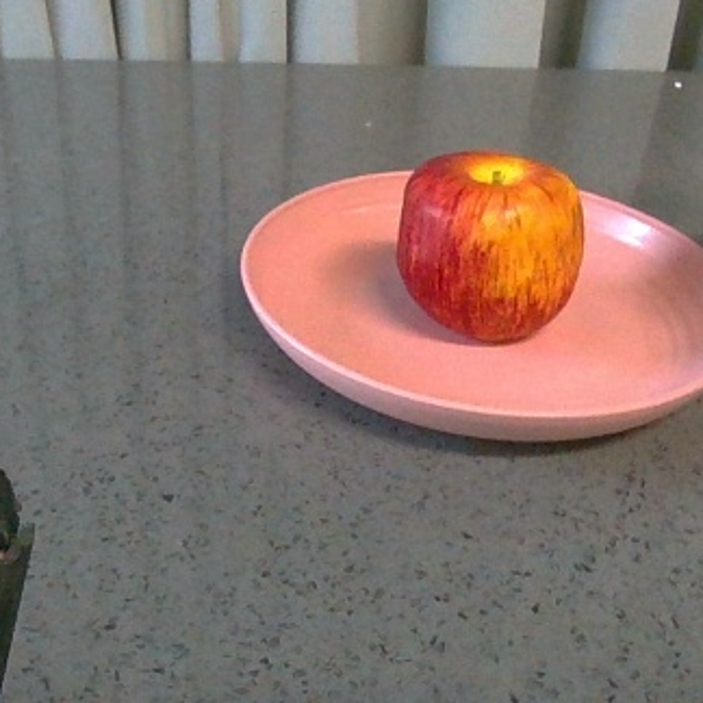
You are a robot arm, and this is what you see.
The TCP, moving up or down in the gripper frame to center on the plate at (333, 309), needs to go 4 inches down.
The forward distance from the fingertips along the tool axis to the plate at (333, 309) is 9 inches.
